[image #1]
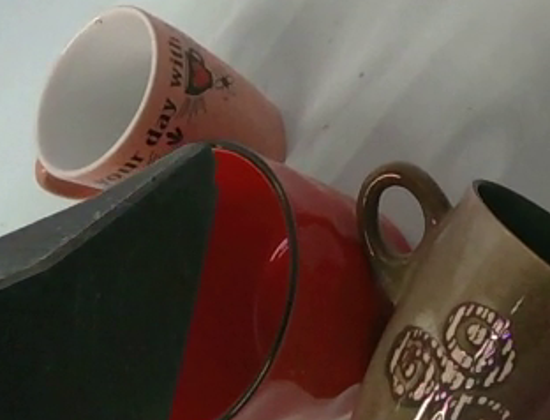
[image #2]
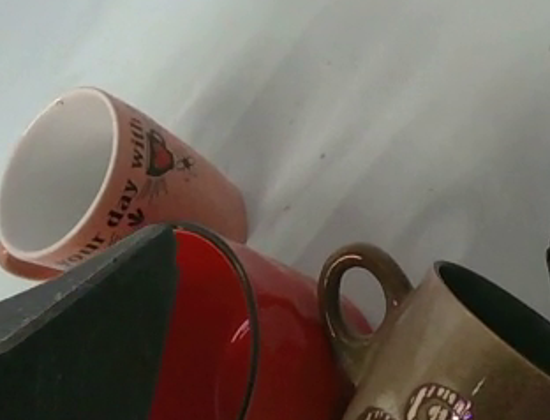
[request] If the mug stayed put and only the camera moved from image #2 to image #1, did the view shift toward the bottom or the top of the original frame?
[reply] the bottom
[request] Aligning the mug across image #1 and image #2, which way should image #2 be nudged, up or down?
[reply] up
